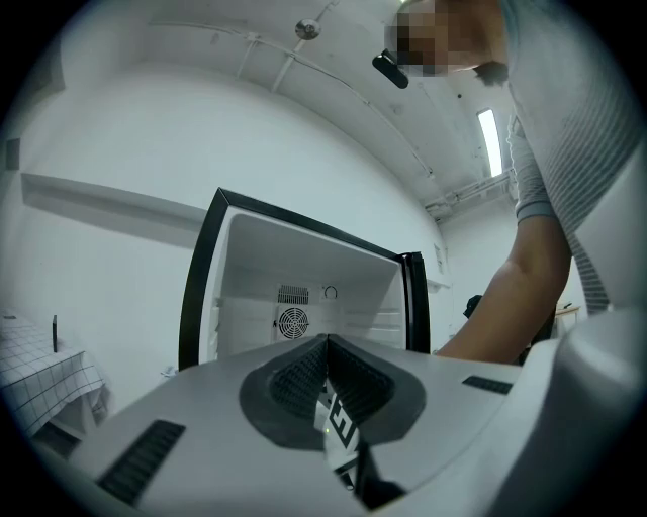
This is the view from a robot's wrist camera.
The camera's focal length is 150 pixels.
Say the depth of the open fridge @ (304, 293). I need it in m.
Roughly 0.42 m

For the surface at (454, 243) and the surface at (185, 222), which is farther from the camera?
The surface at (454, 243)

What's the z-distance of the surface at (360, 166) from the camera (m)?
Roughly 1.57 m

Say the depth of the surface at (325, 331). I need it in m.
Roughly 0.43 m

